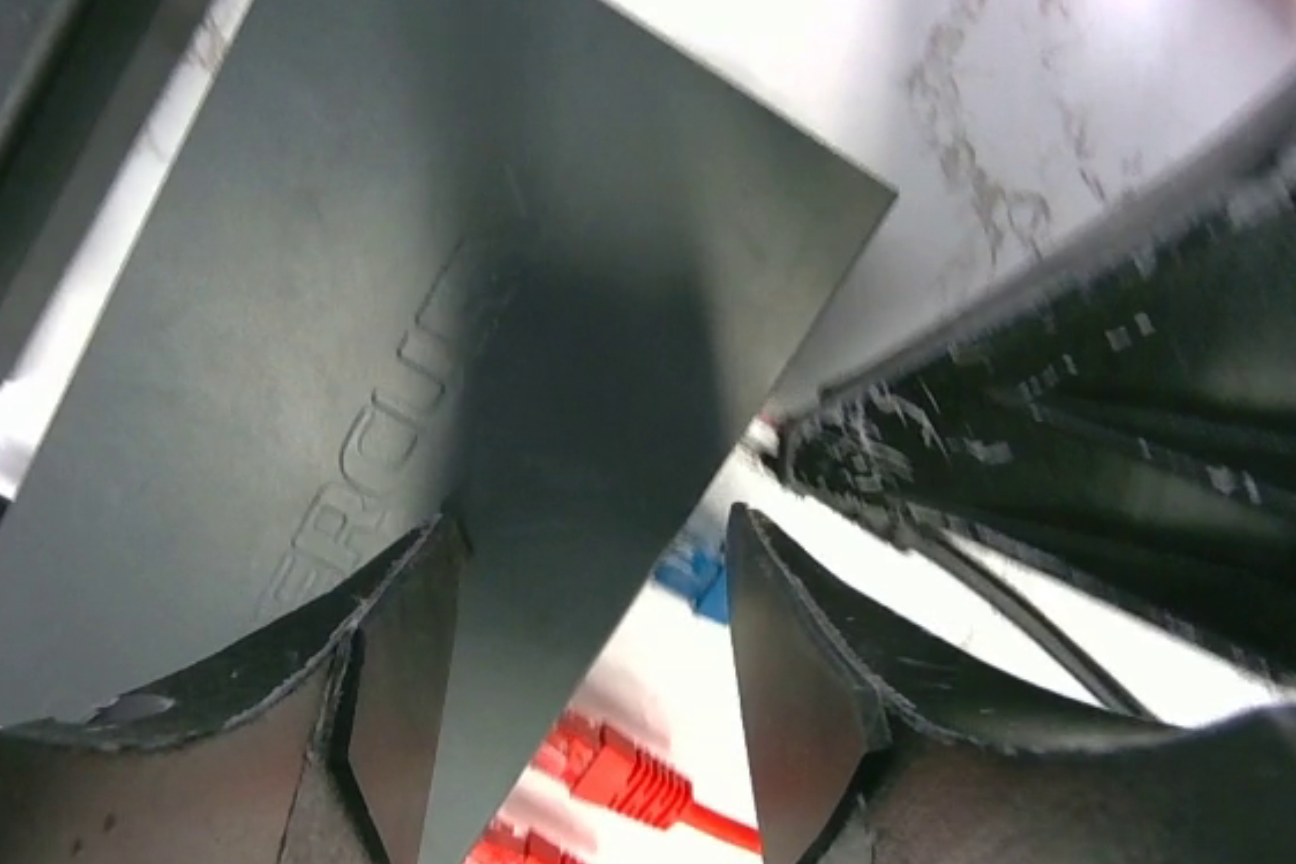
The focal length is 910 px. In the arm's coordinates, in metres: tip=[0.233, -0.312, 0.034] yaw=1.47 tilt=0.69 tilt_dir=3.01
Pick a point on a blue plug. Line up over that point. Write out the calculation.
Blue plug: at (699, 570)
Going straight down, the gripper lands at: (586, 533)
Offset right in the image ≈ 0.021 m
Offset up in the image ≈ -0.010 m
Image right, in the arm's axes = (cos(yaw), sin(yaw)) = (cos(1.47), sin(1.47)) = (0.101, 0.995)
Image up, in the arm's axes = (-sin(yaw), cos(yaw)) = (-0.995, 0.101)
Move = offset right * image right + offset up * image up = 0.021 * (0.101, 0.995) + (-0.010) * (-0.995, 0.101) = (0.012, 0.020) m
New position = tip + move = (0.233, -0.312) + (0.012, 0.020) = (0.245, -0.292) m
Distance to move = sqrt(0.012^2 + 0.020^2) = 0.023 m
Lined up already (within 0.02 m)? 0.023 >= 0.02, so no
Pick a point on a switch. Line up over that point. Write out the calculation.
Switch: at (469, 261)
Going straight down, the gripper lands at: (586, 533)
Offset right in the image ≈ -0.018 m
Offset up in the image ≈ 0.045 m
Image right, in the arm's axes = (cos(yaw), sin(yaw)) = (cos(1.47), sin(1.47)) = (0.101, 0.995)
Image up, in the arm's axes = (-sin(yaw), cos(yaw)) = (-0.995, 0.101)
Move = offset right * image right + offset up * image up = -0.018 * (0.101, 0.995) + 0.045 * (-0.995, 0.101) = (-0.047, -0.013) m
New position = tip + move = (0.233, -0.312) + (-0.047, -0.013) = (0.186, -0.325) m
Distance to move = sqrt((-0.047)^2 + (-0.013)^2) = 0.049 m
Lined up already (within 0.02 m)? 0.049 >= 0.02, so no
